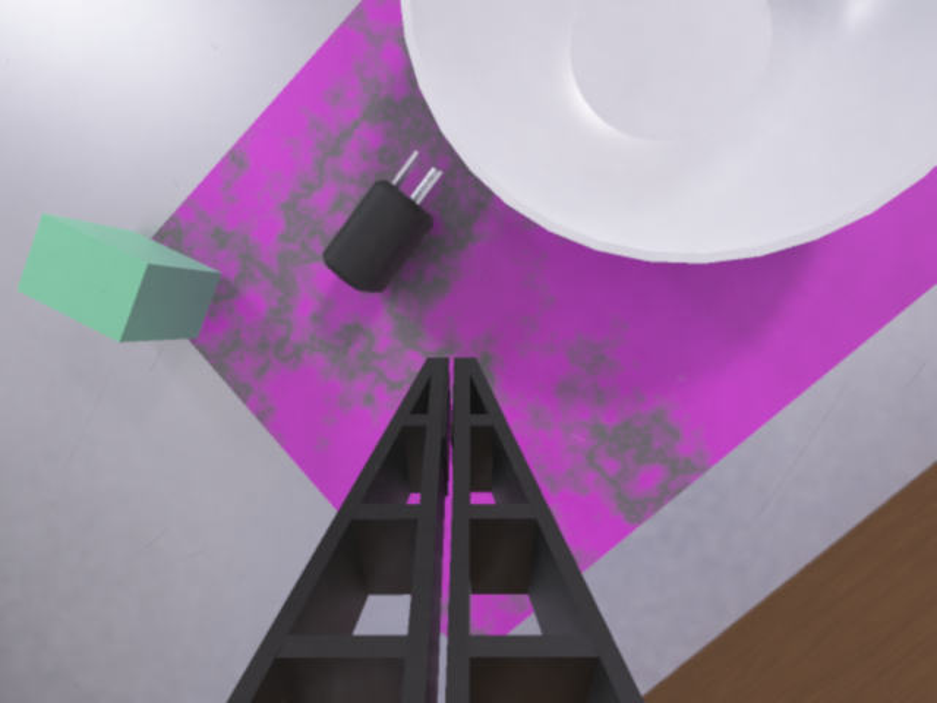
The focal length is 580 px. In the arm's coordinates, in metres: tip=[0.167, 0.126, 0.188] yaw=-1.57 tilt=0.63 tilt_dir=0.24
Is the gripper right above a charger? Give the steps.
Charger: at (382, 232)
Going straight down, the gripper lands at: (510, 354)
Offset right in the image ≈ -0.046 m
Offset up in the image ≈ 0.049 m
Image right, in the arm's axes = (cos(yaw), sin(yaw)) = (cos(-1.57), sin(-1.57)) = (0.001, -1.000)
Image up, in the arm's axes = (-sin(yaw), cos(yaw)) = (1.000, 0.001)
Move = offset right * image right + offset up * image up = -0.046 * (0.001, -1.000) + 0.049 * (1.000, 0.001) = (0.049, 0.046) m
Goal = tip + move = (0.167, 0.126) + (0.049, 0.046) = (0.216, 0.172) m
Length of the move = sqrt(0.049^2 + 0.046^2) = 0.067 m
Lined up (within 0.02 m)? 0.067 >= 0.02, so no
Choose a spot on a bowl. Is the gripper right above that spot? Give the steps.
Bowl: at (684, 114)
Going straight down, the gripper lands at: (510, 354)
Offset right in the image ≈ 0.070 m
Offset up in the image ≈ 0.097 m
Image right, in the arm's axes = (cos(yaw), sin(yaw)) = (cos(-1.57), sin(-1.57)) = (0.001, -1.000)
Image up, in the arm's axes = (-sin(yaw), cos(yaw)) = (1.000, 0.001)
Move = offset right * image right + offset up * image up = 0.070 * (0.001, -1.000) + 0.097 * (1.000, 0.001) = (0.097, -0.070) m
Goal = tip + move = (0.167, 0.126) + (0.097, -0.070) = (0.264, 0.056) m
Length of the move = sqrt(0.097^2 + (-0.070)^2) = 0.120 m
Lined up (within 0.02 m)? 0.120 >= 0.02, so no
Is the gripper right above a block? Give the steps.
Block: at (117, 281)
Going straight down, the gripper lands at: (510, 354)
Offset right in the image ≈ -0.152 m
Offset up in the image ≈ 0.031 m
Image right, in the arm's axes = (cos(yaw), sin(yaw)) = (cos(-1.57), sin(-1.57)) = (0.001, -1.000)
Image up, in the arm's axes = (-sin(yaw), cos(yaw)) = (1.000, 0.001)
Move = offset right * image right + offset up * image up = -0.152 * (0.001, -1.000) + 0.031 * (1.000, 0.001) = (0.031, 0.152) m
Goal = tip + move = (0.167, 0.126) + (0.031, 0.152) = (0.198, 0.278) m
Length of the move = sqrt(0.031^2 + 0.152^2) = 0.155 m
Lined up (within 0.02 m)? 0.155 >= 0.02, so no
